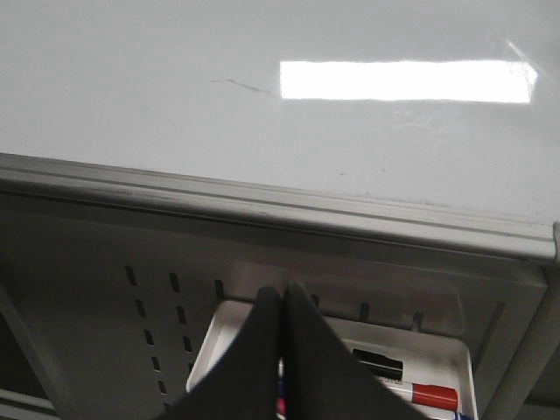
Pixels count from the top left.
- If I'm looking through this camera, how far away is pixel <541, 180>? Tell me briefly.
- 227mm or so.
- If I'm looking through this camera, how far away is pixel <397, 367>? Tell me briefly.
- 332mm or so.
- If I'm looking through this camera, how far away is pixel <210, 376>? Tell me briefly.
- 73mm or so.
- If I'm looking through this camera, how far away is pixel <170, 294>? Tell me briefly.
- 378mm or so.
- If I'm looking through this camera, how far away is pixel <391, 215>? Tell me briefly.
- 232mm or so.
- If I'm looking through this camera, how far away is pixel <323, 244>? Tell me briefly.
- 302mm or so.
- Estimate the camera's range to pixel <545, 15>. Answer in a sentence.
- The camera is 247mm from pixel <545, 15>.
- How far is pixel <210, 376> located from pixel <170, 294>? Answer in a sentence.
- The distance is about 321mm.
